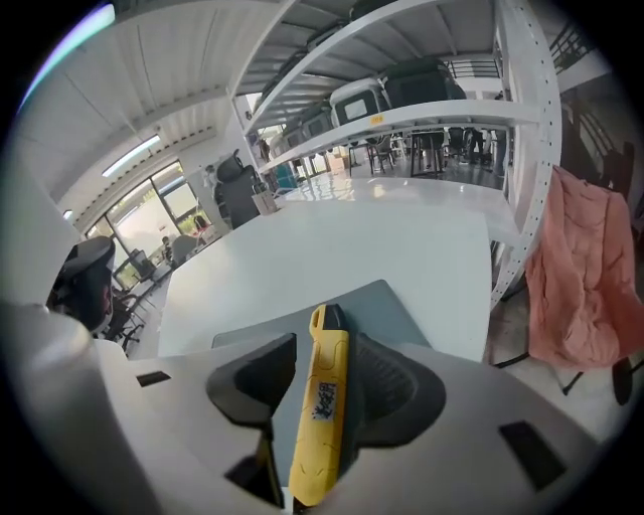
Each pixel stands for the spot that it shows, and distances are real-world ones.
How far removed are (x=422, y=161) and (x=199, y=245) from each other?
14.987 feet

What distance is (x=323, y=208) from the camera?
52.6 cm

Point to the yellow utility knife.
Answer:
(323, 402)

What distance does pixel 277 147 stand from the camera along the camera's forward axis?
1.34 meters

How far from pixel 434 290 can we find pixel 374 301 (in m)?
0.08

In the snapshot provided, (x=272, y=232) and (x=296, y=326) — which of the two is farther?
(x=272, y=232)

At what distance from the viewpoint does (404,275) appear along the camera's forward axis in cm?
19.5

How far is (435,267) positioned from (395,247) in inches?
2.91

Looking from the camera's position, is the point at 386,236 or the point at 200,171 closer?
the point at 386,236

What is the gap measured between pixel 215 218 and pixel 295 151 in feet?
14.69

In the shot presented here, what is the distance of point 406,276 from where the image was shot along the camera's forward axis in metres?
0.19

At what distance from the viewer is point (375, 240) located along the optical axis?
0.28 meters

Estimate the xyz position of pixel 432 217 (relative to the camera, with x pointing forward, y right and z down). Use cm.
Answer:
(28.5, 23.4, -9.4)

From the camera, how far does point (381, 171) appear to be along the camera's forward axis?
358.8 cm

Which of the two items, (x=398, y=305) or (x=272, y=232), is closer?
(x=398, y=305)

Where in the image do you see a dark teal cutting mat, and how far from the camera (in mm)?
[387,301], 155 mm

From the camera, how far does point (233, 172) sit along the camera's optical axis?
971 millimetres

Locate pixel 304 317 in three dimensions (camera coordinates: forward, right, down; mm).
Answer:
(173, -24, 66)

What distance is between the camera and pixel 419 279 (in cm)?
18.2
